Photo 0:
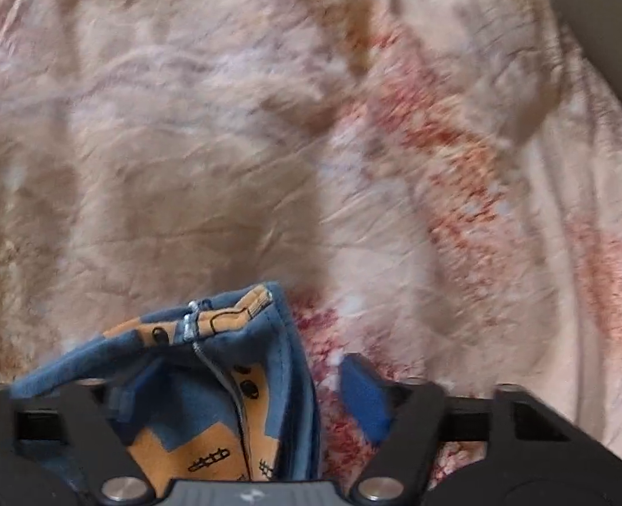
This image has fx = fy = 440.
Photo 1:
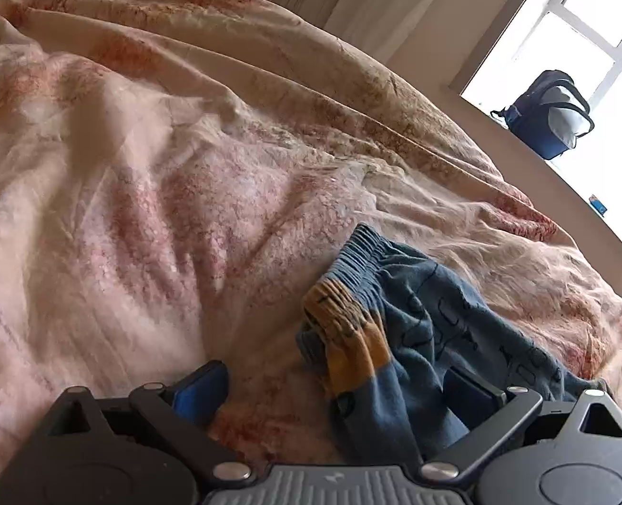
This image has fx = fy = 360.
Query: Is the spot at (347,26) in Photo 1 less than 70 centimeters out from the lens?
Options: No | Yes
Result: No
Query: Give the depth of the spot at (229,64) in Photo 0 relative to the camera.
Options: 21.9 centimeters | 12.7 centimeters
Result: 21.9 centimeters
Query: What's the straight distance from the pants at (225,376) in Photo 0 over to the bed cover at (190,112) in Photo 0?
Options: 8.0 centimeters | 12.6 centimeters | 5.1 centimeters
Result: 12.6 centimeters
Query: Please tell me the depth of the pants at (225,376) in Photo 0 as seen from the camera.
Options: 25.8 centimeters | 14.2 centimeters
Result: 14.2 centimeters
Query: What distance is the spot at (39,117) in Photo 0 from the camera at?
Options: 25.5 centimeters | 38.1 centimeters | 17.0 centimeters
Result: 17.0 centimeters
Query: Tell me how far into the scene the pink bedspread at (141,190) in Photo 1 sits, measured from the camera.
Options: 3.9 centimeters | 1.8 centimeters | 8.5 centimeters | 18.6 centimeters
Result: 18.6 centimeters
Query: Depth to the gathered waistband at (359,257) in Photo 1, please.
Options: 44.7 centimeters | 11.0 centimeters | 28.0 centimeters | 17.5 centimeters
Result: 17.5 centimeters
